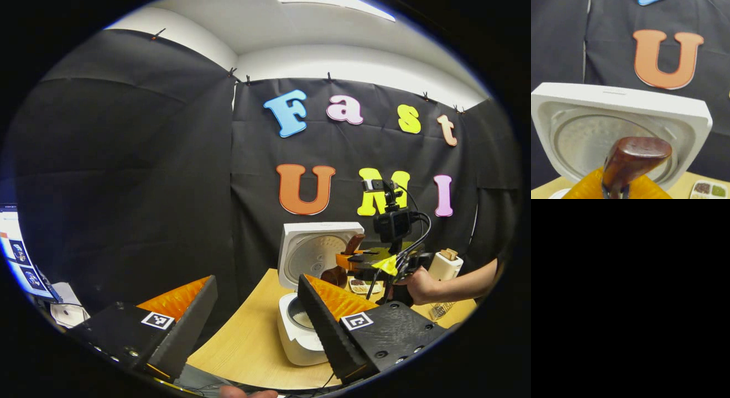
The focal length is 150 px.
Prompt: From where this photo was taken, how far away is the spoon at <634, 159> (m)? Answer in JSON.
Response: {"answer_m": 0.068}

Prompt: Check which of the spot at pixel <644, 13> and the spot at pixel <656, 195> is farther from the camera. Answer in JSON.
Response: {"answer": "spot at pixel <644, 13>"}

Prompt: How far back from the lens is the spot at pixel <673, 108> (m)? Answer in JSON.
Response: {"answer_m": 0.150}

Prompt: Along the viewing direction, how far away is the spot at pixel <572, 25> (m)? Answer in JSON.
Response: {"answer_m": 0.635}

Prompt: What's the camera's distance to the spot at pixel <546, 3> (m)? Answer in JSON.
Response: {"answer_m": 0.536}

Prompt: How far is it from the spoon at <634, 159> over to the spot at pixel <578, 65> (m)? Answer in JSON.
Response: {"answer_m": 0.798}

